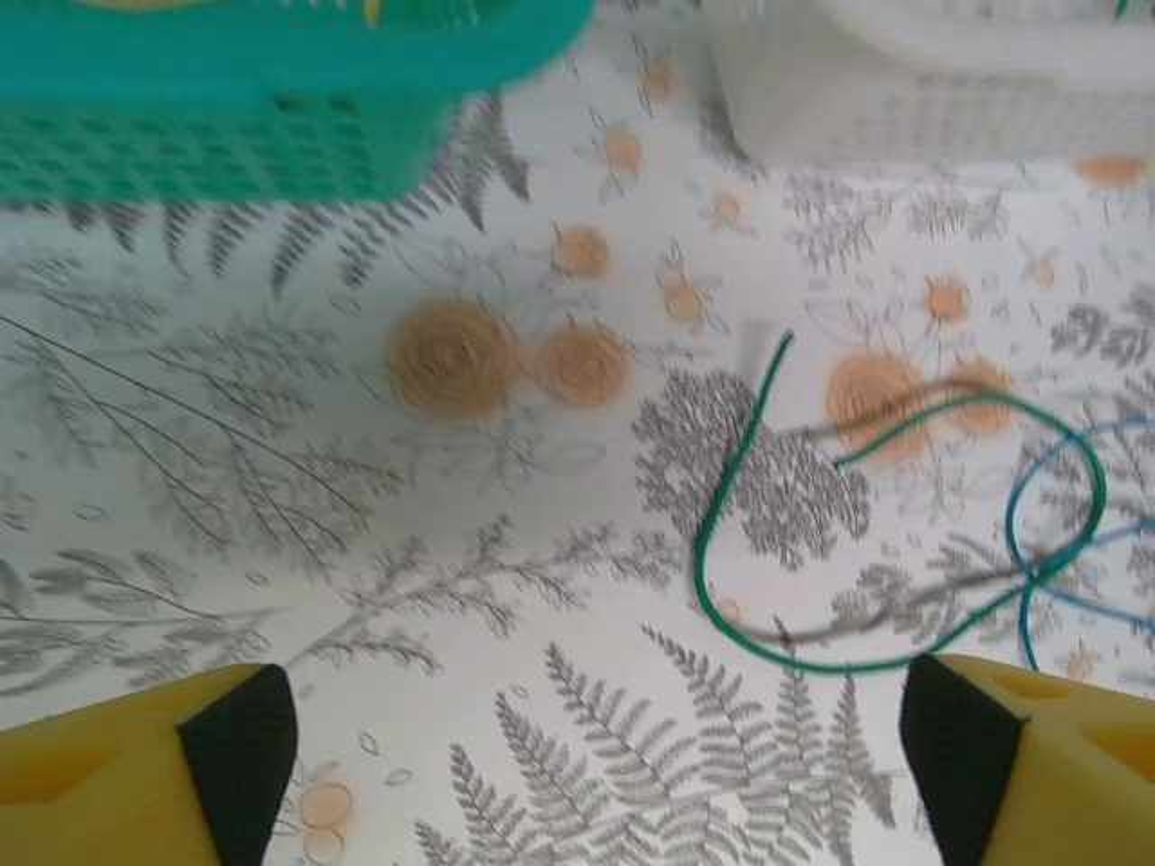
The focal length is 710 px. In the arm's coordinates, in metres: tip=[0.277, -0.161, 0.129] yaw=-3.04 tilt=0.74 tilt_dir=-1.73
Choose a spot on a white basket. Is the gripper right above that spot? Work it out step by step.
White basket: pixel (832, 82)
Spot straight below the gripper: (503, 654)
Offset right in the image ≈ 0.076 m
Offset up in the image ≈ 0.146 m
Image right, in the arm's axes = (cos(yaw), sin(yaw)) = (cos(-3.04), sin(-3.04)) = (-0.995, -0.101)
Image up, in the arm's axes = (-sin(yaw), cos(yaw)) = (0.101, -0.995)
Move = offset right × image right + offset up × image up = 0.076 × (-0.995, -0.101) + 0.146 × (0.101, -0.995) = (-0.061, -0.153) m
Target = tip + move = (0.277, -0.161) + (-0.061, -0.153) = (0.216, -0.314) m
Length of the move = √((-0.061)² + (-0.153)²) = 0.165 m
Lined up (within 0.02 m)? 0.165 ≥ 0.02, so no
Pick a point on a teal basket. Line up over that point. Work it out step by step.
Teal basket: pixel (226, 100)
Spot straight below the gripper: (503, 654)
Offset right in the image ≈ -0.059 m
Offset up in the image ≈ 0.094 m
Image right, in the arm's axes = (cos(yaw), sin(yaw)) = (cos(-3.04), sin(-3.04)) = (-0.995, -0.101)
Image up, in the arm's axes = (-sin(yaw), cos(yaw)) = (0.101, -0.995)
Move = offset right × image right + offset up × image up = -0.059 × (-0.995, -0.101) + 0.094 × (0.101, -0.995) = (0.068, -0.088) m
Target = tip + move = (0.277, -0.161) + (0.068, -0.088) = (0.345, -0.249) m
Length of the move = √(0.068² + (-0.088)²) = 0.111 m
Lined up to begin with (within 0.02 m)? 0.111 ≥ 0.02, so no
